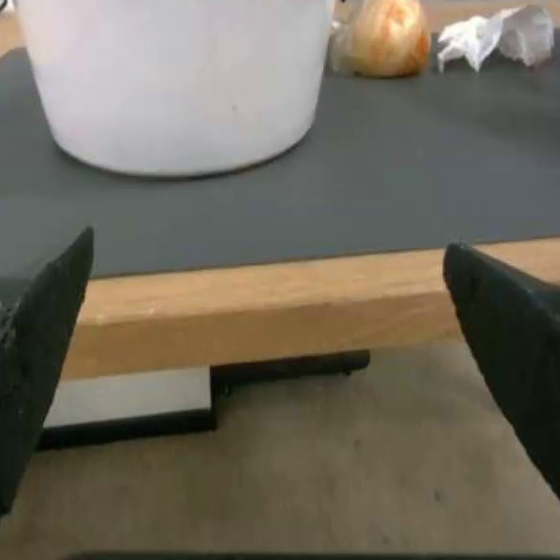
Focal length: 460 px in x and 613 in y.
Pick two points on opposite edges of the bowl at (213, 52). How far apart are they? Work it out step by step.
Physical size ~ 17.4 cm
Opposite edges: (26, 49), (325, 54)
Size in the image = sqrt((325 - 26)**2 + (54 - 49)**2) = 299 px
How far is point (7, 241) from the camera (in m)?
0.221
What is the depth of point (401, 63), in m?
0.398
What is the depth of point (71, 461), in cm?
109.0
